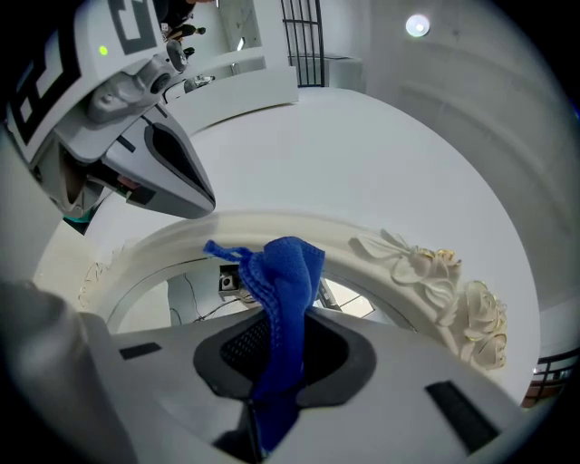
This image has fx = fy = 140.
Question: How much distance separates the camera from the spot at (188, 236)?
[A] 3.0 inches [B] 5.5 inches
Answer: B

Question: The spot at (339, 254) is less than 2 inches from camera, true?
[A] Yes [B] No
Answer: B

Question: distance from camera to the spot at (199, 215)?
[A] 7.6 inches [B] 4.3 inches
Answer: B

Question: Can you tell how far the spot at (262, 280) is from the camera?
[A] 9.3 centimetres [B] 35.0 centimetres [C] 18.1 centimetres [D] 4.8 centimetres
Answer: A

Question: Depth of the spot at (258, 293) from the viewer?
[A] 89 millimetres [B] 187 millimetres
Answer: A

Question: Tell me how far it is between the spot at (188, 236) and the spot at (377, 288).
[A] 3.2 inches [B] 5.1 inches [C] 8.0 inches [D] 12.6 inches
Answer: C

